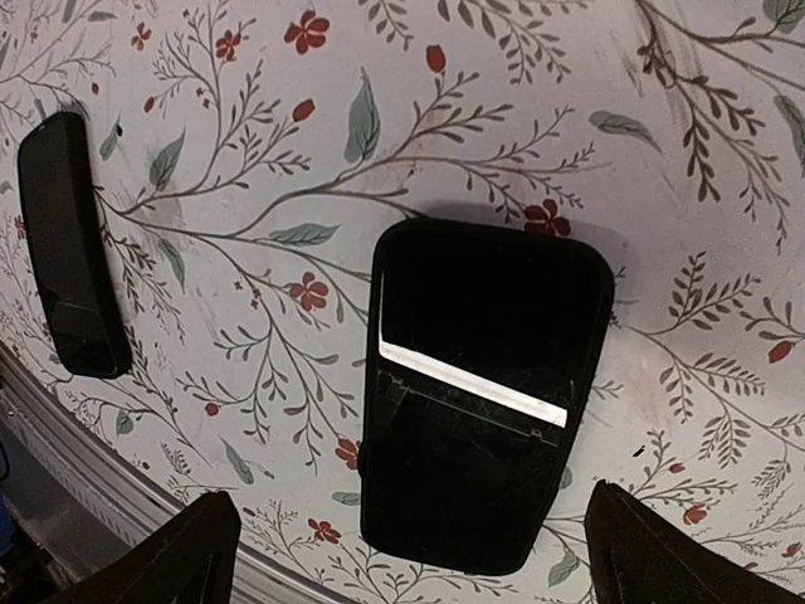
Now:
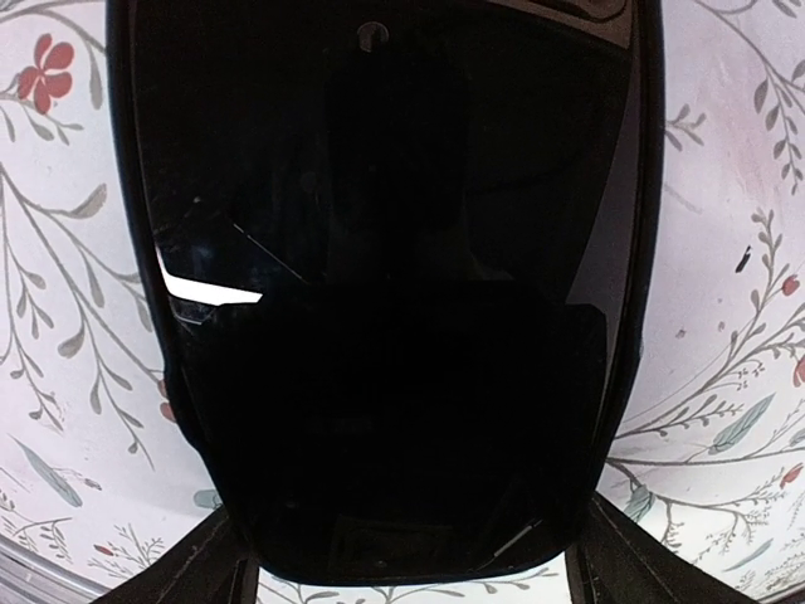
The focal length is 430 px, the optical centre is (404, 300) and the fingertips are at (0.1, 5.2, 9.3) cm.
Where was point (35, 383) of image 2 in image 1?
[258, 419]
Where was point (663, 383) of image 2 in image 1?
[584, 499]
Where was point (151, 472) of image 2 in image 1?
[313, 477]
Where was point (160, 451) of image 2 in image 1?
[325, 469]
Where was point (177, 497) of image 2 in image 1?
[322, 492]
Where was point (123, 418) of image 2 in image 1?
[311, 449]
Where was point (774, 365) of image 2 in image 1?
[664, 508]
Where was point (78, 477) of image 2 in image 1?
[260, 469]
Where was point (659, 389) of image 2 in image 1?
[581, 501]
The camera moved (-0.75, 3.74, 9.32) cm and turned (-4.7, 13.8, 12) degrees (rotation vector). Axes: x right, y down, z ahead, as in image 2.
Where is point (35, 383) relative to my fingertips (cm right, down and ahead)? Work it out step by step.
Match in image 1: (258, 419)
Lens distortion: too large to triangulate
Estimated depth ≈ 7.8 cm
Right of the camera ≈ -9.2 cm
Down from the camera ≈ 2.1 cm
Offset = (right, down, depth) − fingertips = (-9.2, 2.1, 7.8) − (0.1, 5.2, 9.3) = (-9.3, -3.1, -1.5) cm
Would closing now pinch that exact spot? no
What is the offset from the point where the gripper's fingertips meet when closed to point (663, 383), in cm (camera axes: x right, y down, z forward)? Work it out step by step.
Match in image 1: (584, 499)
Lens distortion: too large to triangulate
Estimated depth ≈ 8.0 cm
Right of the camera ≈ 5.6 cm
Down from the camera ≈ 1.8 cm
Offset = (right, down, depth) − fingertips = (5.6, 1.8, 8.0) − (0.1, 5.2, 9.3) = (5.5, -3.4, -1.3) cm
Would closing now pinch that exact spot? no
